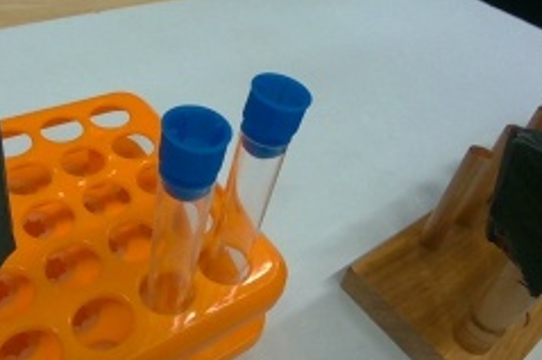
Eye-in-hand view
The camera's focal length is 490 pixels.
If this photo were mirrored by mistake, on which side of the blue cap at pixel 196,130 would the test tube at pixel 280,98 appear, right or left? left
If you average the pixel positions of the test tube and the blue cap at pixel 196,130, is the result to the right or left of the test tube? left
